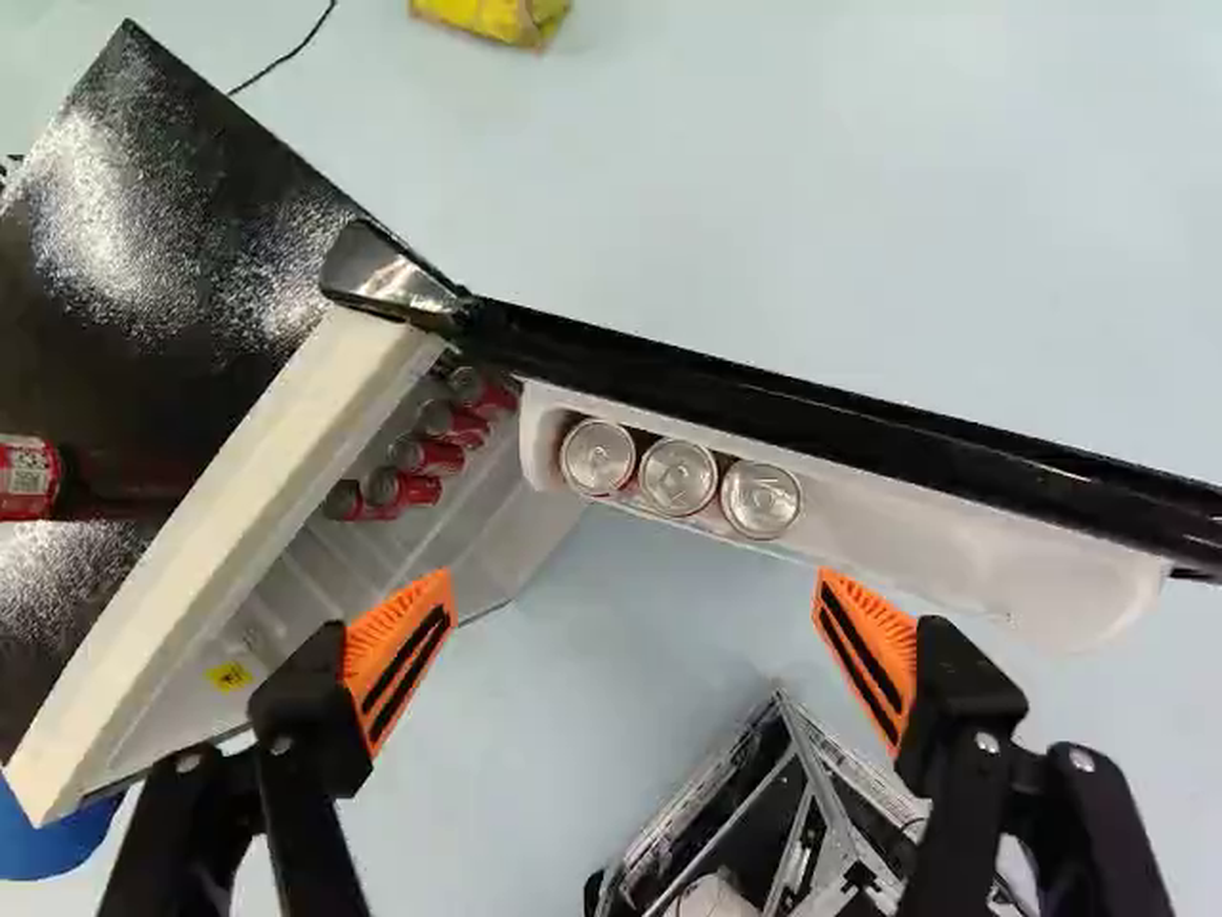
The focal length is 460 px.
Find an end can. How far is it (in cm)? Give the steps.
Location: (762, 499)
Opposite edges: (720, 488), (798, 514)
Apparent size = sqrt((798 - 720)**2 + (514 - 488)**2) = 82 px
Real size ~ 5.4 cm
Depth = focal length * real size / apparent size = 460 * 5.4 / 82 = 30.3 cm
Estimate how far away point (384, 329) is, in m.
0.268
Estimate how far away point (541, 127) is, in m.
1.154
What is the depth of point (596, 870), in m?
0.976
